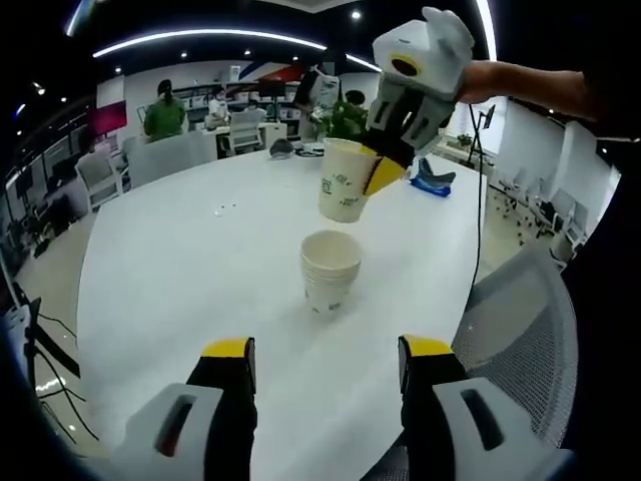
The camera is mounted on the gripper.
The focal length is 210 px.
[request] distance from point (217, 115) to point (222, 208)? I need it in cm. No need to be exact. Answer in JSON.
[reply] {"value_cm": 359}
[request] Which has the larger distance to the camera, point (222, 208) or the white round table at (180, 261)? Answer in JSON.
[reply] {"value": "point (222, 208)"}
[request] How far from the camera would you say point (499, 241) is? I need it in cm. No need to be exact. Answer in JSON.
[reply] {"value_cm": 209}
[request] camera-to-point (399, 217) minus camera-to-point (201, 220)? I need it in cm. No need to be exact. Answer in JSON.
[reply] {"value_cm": 8}
